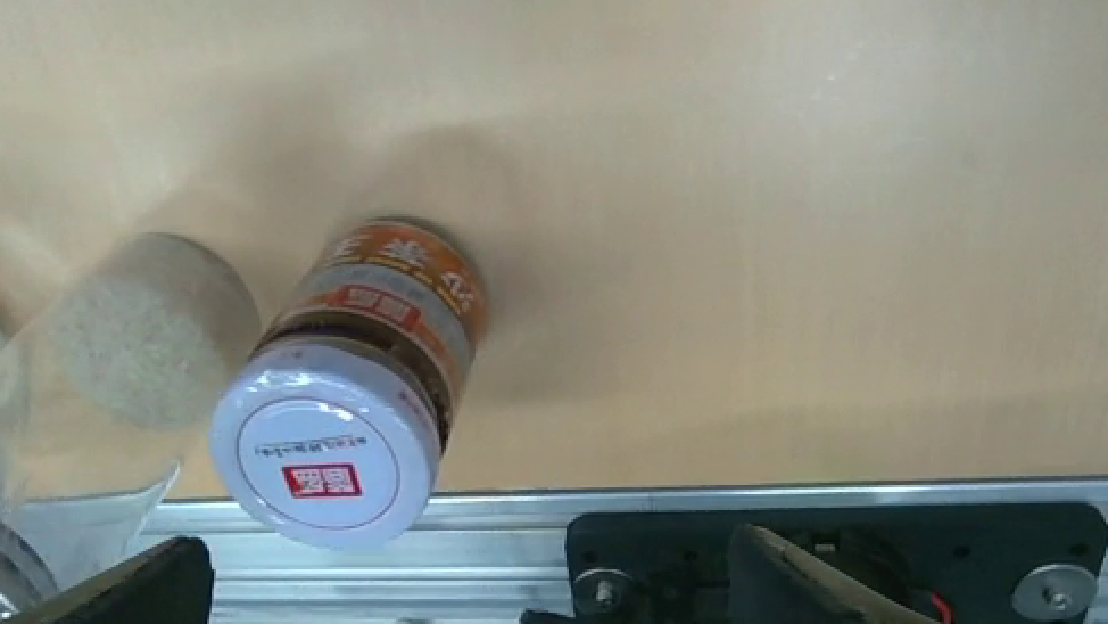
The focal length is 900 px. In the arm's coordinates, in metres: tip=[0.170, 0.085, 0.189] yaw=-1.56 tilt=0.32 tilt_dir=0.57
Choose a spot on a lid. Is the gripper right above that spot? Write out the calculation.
Lid: pixel (324, 442)
Where the gripper would land: (572, 204)
Offset right in the picture: about -0.052 m
Offset up in the picture: about -0.031 m
Picture right, in the arm's axes = (cos(yaw), sin(yaw)) = (cos(-1.56), sin(-1.56)) = (0.011, -1.000)
Picture up, in the arm's axes = (-sin(yaw), cos(yaw)) = (1.000, 0.011)
Move = offset right * picture right + offset up * picture up = -0.052 * (0.011, -1.000) + (-0.031) * (1.000, 0.011) = (-0.032, 0.052) m
Goal = tip + move = (0.170, 0.085) + (-0.032, 0.052) = (0.138, 0.137) m
Length of the move = sqrt((-0.032)^2 + 0.052^2) = 0.061 m
Lined up (within 0.02 m)? 0.061 >= 0.02, so no
